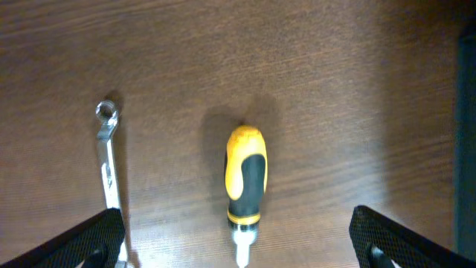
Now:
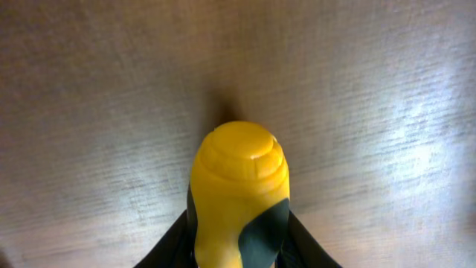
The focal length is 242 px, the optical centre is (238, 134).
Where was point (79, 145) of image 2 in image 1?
[192, 153]
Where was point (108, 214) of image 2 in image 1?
[195, 193]
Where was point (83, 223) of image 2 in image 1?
[180, 199]
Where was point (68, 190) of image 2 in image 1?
[179, 177]
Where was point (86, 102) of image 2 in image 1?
[201, 134]
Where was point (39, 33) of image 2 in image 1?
[192, 107]
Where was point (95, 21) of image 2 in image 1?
[213, 104]
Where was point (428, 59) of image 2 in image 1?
[339, 120]
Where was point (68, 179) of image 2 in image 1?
[181, 171]
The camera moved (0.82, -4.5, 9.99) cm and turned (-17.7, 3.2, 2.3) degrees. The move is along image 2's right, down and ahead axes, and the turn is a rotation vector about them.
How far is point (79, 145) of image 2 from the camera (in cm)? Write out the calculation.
Same point in image 1: (192, 153)
Lens distortion: small
Corrected for the turn = (192, 153) rotated by (17.7, -3.2, -2.3) degrees = (176, 79)
Parallax in x = 176 − 79 = 97 px
Pixels from centre = 176 − 238 = -62 px
Depth = (focal length × move right − pixels from centre × move ahead) ÷ parallax = (242 × 0.82 − (-62) × 9.99) ÷ 97 = (198.44 − (-619.38)) ÷ 97 = 817.82 ÷ 97 = 8.4 cm
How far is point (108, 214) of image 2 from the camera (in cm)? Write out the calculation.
Same point in image 1: (195, 193)
Lens distortion: small
Corrected for the turn = (195, 193) rotated by (17.7, -3.2, -2.3) degrees = (183, 119)
Parallax in y = 119 − 214 = -95 px
Pixels from centre = 119 − 134 = -15 px
Depth = (focal length × move down − pixels from centre × move ahead) ÷ parallax = (242 × (-4.5) − (-15) × 9.99) ÷ (-95) = (-1089 − (-149.85)) ÷ (-95) = -939.15 ÷ (-95) = 9.9 cm
